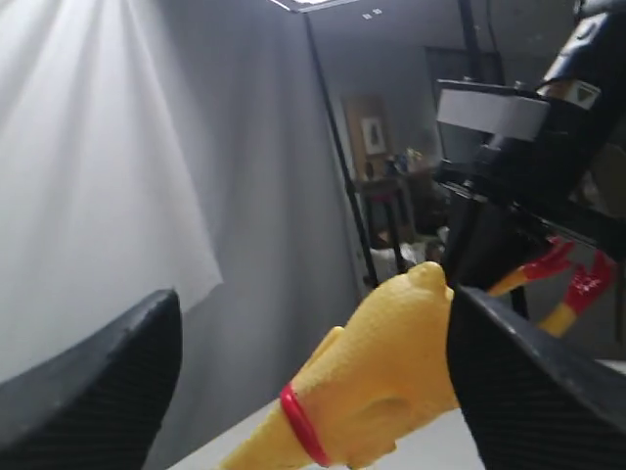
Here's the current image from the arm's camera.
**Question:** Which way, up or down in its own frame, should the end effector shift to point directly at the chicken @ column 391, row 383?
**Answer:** down

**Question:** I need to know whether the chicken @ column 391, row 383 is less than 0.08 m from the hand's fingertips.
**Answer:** no

